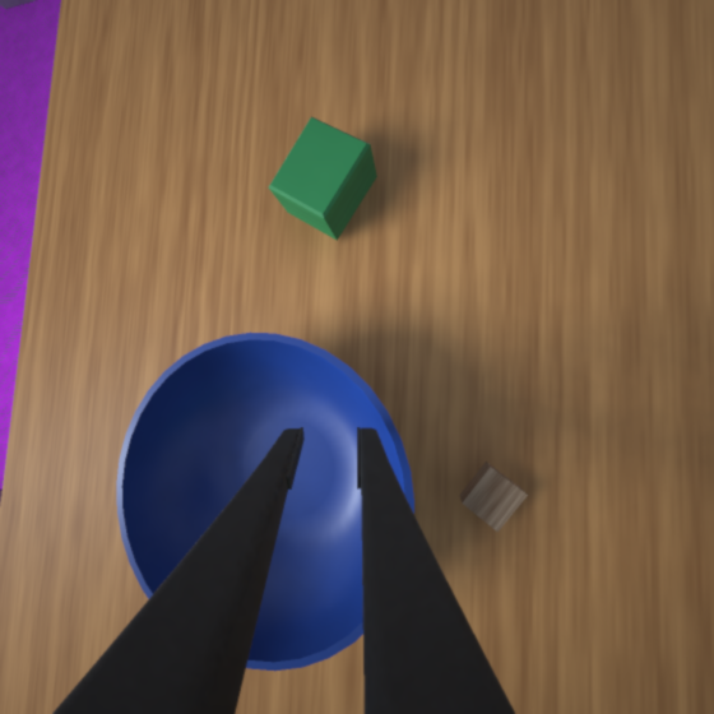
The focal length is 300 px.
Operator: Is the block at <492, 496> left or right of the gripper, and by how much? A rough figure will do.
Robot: Just about 3 in to the right.
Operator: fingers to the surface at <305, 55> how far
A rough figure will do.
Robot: 8 in away.
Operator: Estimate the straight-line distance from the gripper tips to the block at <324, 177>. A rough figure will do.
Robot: The fingertips are 4 in from the block at <324, 177>.
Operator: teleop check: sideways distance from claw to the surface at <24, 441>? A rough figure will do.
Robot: From here, 8 in to the left.
